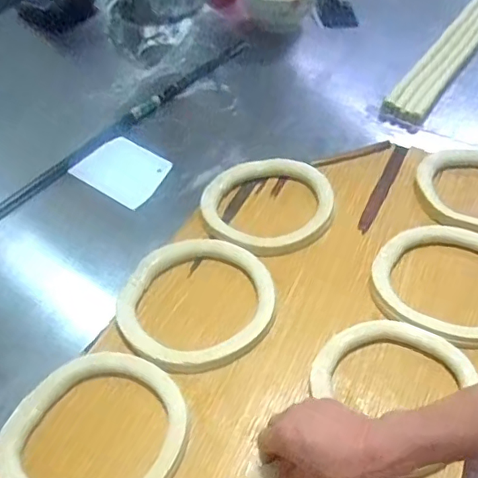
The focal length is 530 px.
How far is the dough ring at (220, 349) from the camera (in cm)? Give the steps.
Opposite edges: (115, 305), (275, 305)
Real span ~ 19.1 cm
Apparent span = 275 - 115 = 160 px
Depth = focal length * real span / apparent span = 530 * 19.1 / 160 = 63.3 cm
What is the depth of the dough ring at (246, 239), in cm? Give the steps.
Opposite edges: (199, 206), (333, 206)
Real span ~ 18.1 cm
Apparent span = 333 - 199 = 134 px
Depth = focal length * real span / apparent span = 530 * 18.1 / 134 = 71.6 cm
